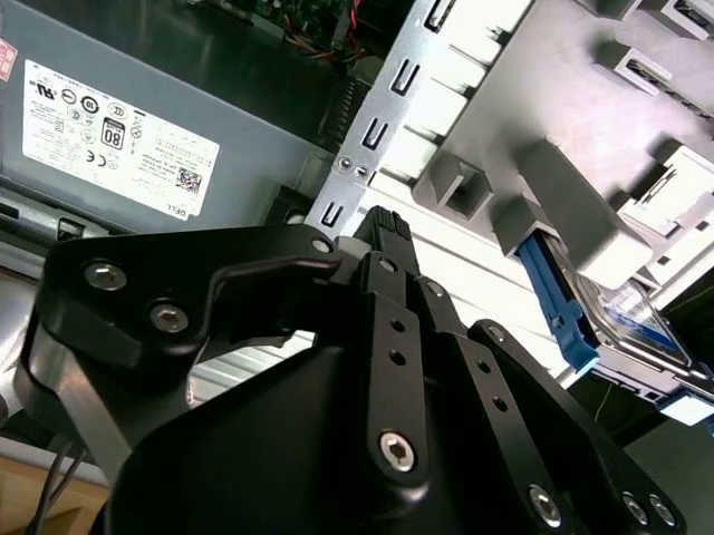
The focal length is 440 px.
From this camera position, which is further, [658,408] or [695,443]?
[695,443]

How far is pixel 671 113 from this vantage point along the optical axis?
1.005ft

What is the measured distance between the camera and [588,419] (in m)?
0.100

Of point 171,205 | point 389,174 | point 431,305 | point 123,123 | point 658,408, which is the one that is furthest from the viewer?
point 389,174

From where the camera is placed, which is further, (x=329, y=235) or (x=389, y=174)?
(x=389, y=174)

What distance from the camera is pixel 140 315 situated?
6.9 cm

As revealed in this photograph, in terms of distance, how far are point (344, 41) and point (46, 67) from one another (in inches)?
4.52

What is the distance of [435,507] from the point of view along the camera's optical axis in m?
0.067

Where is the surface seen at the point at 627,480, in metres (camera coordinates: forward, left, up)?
(0.085, -0.053, -0.042)

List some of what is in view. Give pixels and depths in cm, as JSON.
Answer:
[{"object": "disk", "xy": [638, 323], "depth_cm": 28.0}]

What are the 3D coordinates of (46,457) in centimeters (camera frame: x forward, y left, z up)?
(93.4, 66.2, -41.2)

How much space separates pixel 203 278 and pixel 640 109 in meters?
0.339

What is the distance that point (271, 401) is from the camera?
0.072 m

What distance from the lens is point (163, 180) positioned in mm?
191

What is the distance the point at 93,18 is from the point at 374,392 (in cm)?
19.0

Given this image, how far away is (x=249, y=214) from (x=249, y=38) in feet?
0.419

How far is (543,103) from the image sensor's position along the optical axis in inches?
12.20

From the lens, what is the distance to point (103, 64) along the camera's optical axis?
0.543ft
